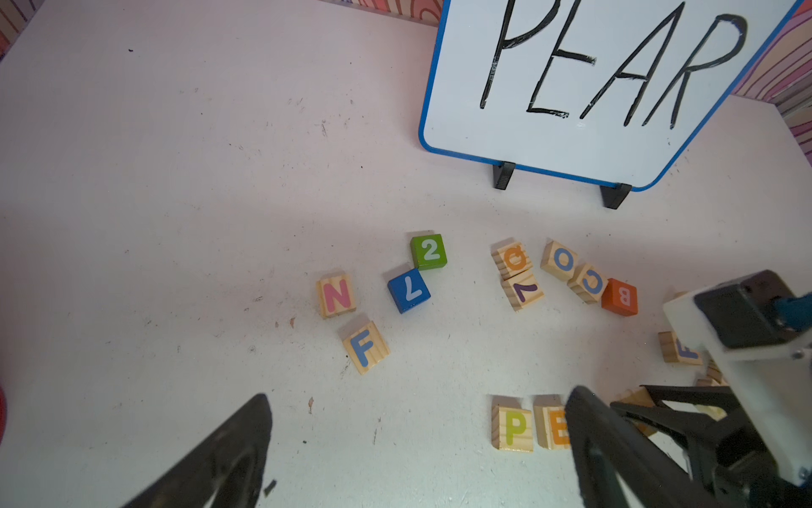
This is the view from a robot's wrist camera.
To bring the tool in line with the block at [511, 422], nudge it right.
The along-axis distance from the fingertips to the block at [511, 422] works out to 8.8 cm.
